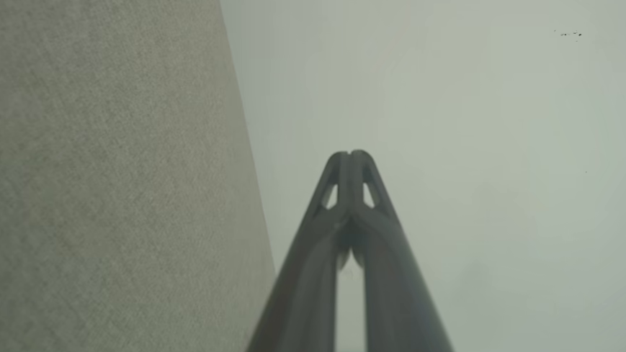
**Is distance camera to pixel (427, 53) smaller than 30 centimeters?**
Nope

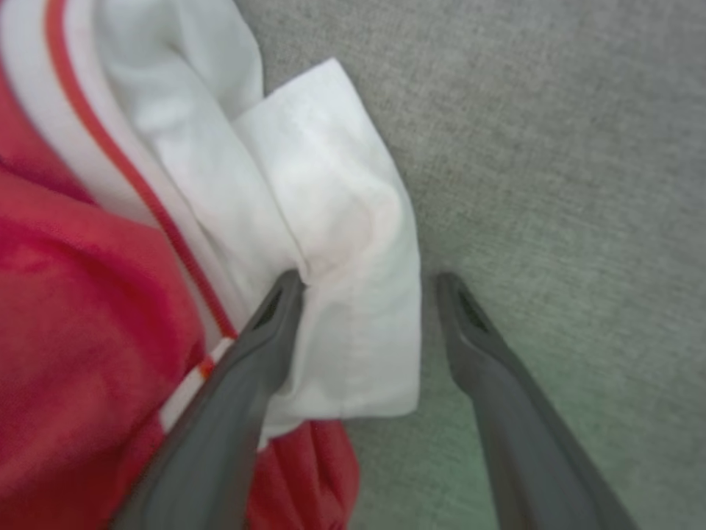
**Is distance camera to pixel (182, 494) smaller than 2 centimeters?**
Nope

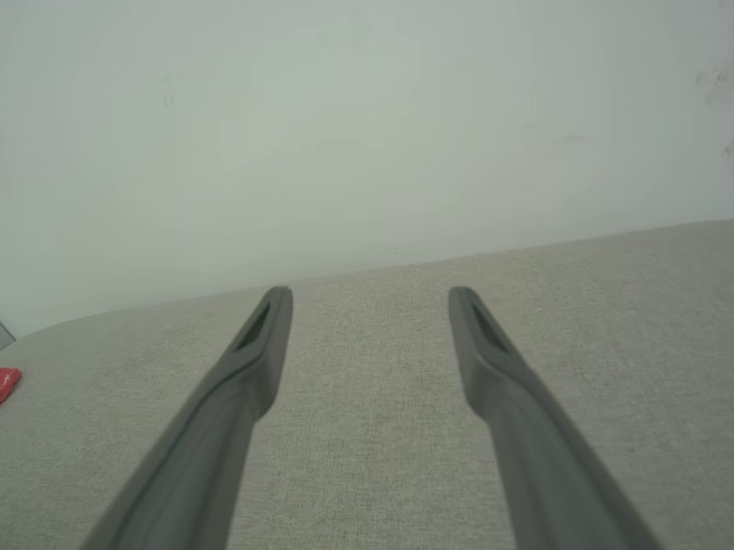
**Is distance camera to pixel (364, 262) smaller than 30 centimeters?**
Nope

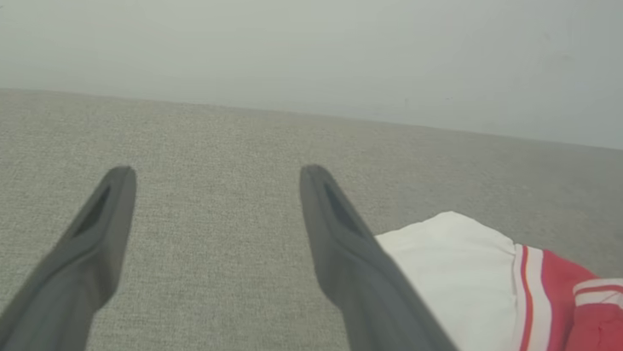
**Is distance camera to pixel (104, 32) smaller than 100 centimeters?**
Yep

